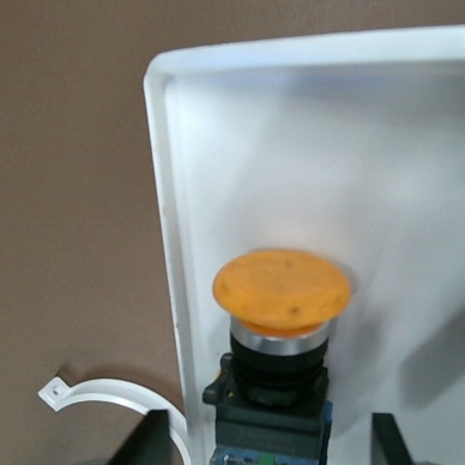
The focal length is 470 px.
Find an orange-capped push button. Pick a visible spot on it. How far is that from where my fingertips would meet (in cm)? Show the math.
Where the fingertips would meet: pixel (273, 433), depth ≈ 16.4 cm
Orange-capped push button: pixel (281, 291), depth ≈ 13.1 cm
Forward = object depth - fingertip depth = 13.1 - 16.4 = -3.3 cm
Right of the fingertips ≈ 0.4 cm
Down from the fingertips ≈ -5.2 cm
Straight-line distance = sqrt(forward^2 + right^2 + down^2) = sqrt((-3.3)^2 + 0.4^2 + (-5.2)^2) = 6.2 cm
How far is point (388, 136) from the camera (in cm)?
13.1
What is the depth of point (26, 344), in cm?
44.7
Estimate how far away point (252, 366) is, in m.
0.142
